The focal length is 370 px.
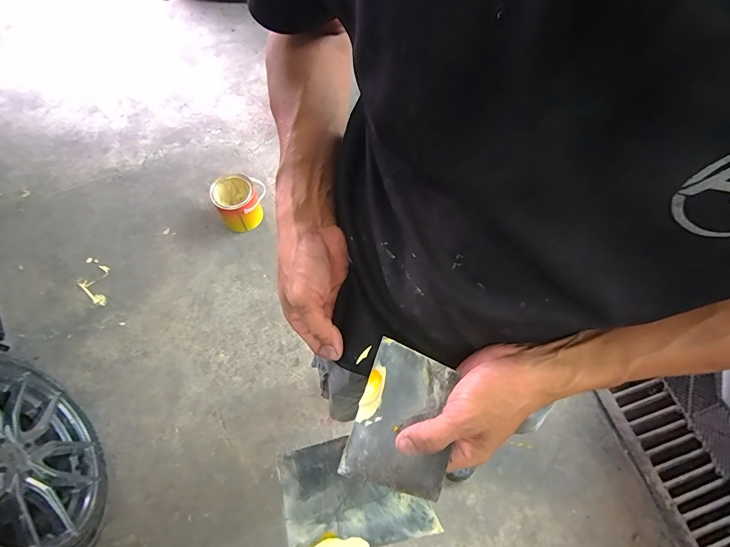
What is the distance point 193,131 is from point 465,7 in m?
1.789

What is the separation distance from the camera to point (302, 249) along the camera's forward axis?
0.330 meters

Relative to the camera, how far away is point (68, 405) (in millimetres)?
1034

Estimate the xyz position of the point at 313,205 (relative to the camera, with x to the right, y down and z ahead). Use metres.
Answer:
(-0.050, -0.066, 0.355)

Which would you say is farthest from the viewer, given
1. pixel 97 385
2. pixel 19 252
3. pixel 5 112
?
pixel 5 112

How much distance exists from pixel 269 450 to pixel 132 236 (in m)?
0.961

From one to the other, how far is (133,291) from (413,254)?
135.6 centimetres

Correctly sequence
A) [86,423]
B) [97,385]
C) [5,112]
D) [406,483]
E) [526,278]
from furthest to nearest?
[5,112] → [97,385] → [86,423] → [406,483] → [526,278]

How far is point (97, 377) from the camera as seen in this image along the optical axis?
1210 mm

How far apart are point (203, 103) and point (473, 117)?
187.5 cm

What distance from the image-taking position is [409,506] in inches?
12.63

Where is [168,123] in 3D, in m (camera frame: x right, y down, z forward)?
(-0.897, -0.683, 1.676)

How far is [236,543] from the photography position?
3.480 feet

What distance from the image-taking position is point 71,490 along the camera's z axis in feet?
3.146

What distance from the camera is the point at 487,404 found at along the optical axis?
278 mm

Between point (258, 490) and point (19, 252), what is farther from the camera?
point (19, 252)

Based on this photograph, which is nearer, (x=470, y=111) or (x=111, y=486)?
(x=470, y=111)

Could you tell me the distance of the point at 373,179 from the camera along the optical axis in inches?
13.21

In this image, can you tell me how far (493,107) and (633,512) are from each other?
148.8cm

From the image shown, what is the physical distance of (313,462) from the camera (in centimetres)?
34.0

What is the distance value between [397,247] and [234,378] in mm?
1089

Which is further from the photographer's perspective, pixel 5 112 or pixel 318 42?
pixel 5 112

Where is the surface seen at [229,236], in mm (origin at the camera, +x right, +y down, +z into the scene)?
(-536, -146, 1445)
